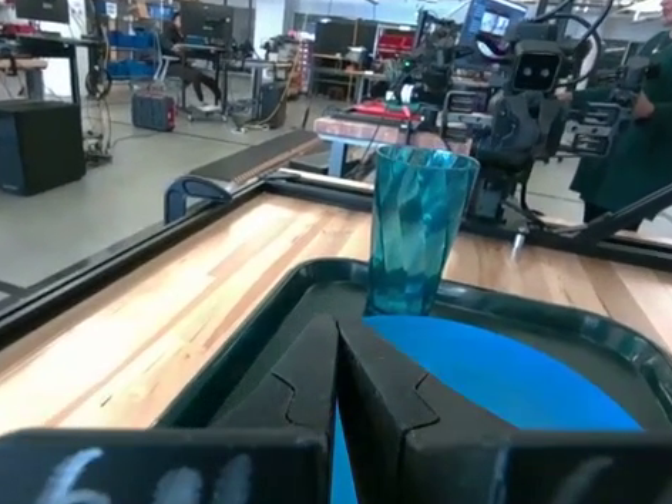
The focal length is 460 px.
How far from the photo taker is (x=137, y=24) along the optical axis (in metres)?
4.796

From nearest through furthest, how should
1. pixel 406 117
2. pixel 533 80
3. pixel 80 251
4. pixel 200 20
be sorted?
pixel 533 80, pixel 406 117, pixel 80 251, pixel 200 20

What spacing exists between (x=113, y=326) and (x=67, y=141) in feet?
11.806

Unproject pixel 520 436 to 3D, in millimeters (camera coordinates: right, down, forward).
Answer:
(15, 15, 38)

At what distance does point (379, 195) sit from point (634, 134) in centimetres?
173.0

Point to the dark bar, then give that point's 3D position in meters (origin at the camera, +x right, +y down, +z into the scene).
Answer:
(145,474), at (-0.015, 0.017, 0.034)

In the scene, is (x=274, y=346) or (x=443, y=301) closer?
(x=274, y=346)

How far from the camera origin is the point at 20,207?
288.1 cm

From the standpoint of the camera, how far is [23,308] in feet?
1.206

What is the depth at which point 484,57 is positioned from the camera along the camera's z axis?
59.9 cm

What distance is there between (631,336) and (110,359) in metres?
0.467

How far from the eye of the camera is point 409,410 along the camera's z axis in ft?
0.210

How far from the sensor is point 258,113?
17.805ft

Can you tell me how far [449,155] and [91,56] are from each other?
5.112m

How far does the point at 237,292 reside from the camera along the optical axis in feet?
1.552

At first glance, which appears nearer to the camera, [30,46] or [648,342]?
[648,342]

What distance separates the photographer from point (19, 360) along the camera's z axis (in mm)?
333

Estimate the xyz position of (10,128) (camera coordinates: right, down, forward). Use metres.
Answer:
(-2.217, -0.841, 2.948)
